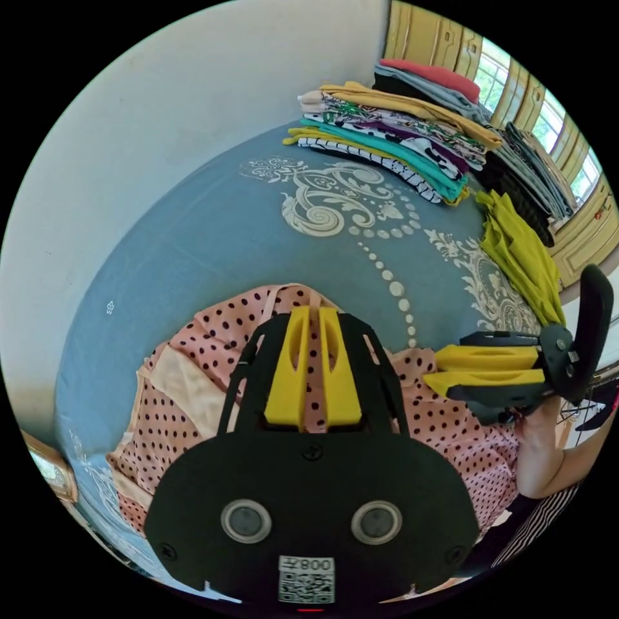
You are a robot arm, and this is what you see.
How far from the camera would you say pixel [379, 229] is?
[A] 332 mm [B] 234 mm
B
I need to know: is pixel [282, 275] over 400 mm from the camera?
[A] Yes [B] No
B
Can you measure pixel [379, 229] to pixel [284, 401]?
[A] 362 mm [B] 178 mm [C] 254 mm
C
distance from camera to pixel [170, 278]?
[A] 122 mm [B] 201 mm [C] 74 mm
B
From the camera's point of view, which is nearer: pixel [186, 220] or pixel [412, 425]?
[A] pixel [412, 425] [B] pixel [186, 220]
A
